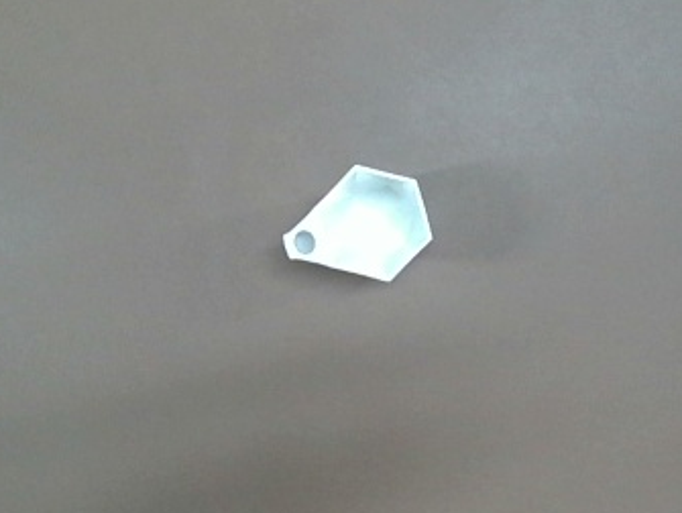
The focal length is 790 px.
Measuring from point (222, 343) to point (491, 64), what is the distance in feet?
1.080

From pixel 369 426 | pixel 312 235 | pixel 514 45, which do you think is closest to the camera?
pixel 312 235

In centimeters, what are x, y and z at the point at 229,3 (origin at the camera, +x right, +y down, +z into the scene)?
(-9.1, -21.0, 67.0)

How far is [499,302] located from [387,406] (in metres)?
0.132

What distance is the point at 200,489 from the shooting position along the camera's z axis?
708 millimetres

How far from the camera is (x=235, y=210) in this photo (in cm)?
68.4

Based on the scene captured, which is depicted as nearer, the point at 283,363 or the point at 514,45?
the point at 514,45

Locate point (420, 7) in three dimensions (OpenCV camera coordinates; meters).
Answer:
(0.067, -0.206, 0.651)

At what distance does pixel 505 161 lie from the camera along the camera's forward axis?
65.2 centimetres

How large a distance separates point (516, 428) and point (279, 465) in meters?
0.209

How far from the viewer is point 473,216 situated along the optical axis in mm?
659

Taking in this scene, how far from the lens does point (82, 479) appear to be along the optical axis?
720mm

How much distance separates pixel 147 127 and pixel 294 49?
0.140 meters

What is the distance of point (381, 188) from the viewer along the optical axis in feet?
2.034

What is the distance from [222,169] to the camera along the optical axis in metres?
0.683

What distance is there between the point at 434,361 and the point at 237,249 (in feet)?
0.636

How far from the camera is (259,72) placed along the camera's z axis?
2.204 ft

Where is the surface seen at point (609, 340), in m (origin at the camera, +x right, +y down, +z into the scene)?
(0.230, 0.072, 0.654)

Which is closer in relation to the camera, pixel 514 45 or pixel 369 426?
pixel 514 45

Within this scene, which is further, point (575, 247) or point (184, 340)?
point (184, 340)

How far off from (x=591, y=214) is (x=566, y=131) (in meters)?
0.073

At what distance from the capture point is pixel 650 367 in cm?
65.1

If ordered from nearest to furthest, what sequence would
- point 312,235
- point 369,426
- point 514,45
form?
1. point 312,235
2. point 514,45
3. point 369,426
